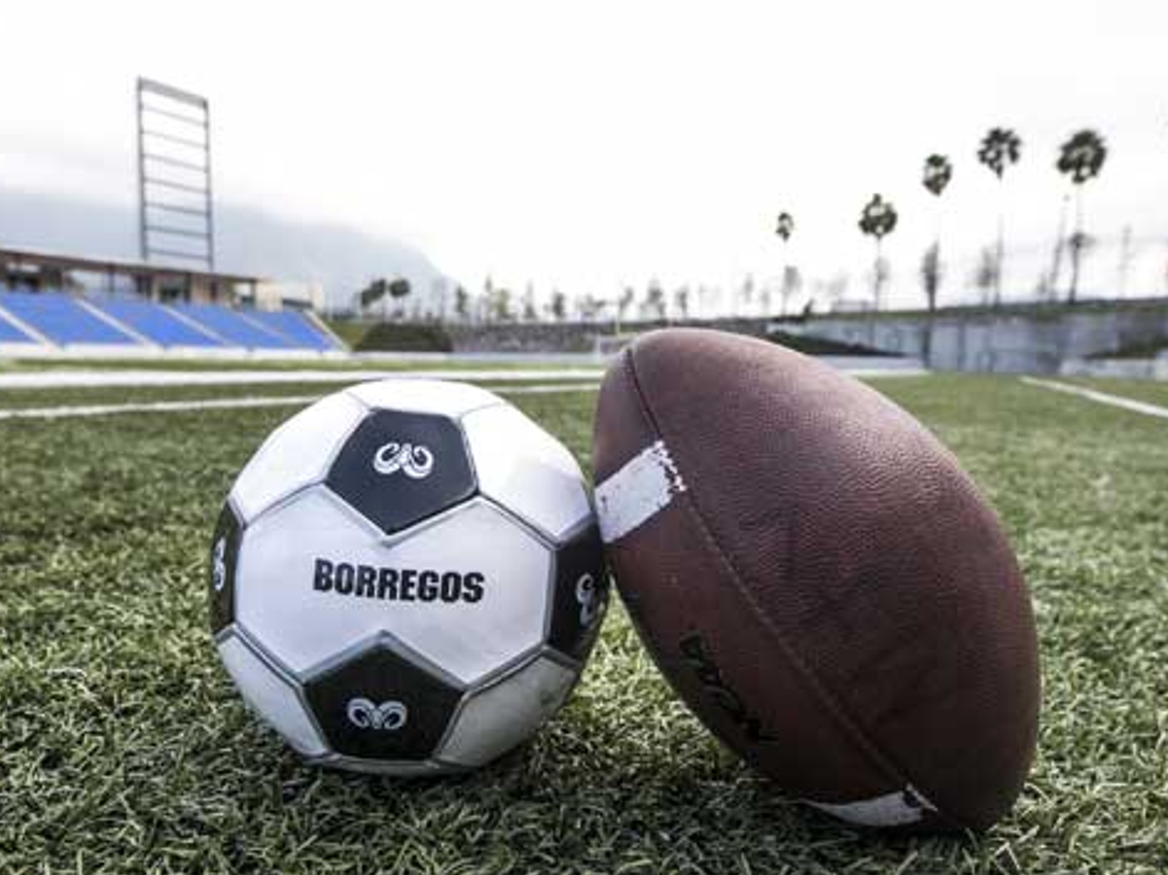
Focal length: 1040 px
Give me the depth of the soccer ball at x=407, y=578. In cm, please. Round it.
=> It's about 53 cm away.
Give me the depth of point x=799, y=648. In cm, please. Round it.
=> It's about 49 cm away.
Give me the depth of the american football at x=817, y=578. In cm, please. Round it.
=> It's about 49 cm away.
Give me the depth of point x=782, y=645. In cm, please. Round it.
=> It's about 49 cm away.
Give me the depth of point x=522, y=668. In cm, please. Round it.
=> It's about 55 cm away.
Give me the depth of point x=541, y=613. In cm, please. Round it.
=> It's about 55 cm away.
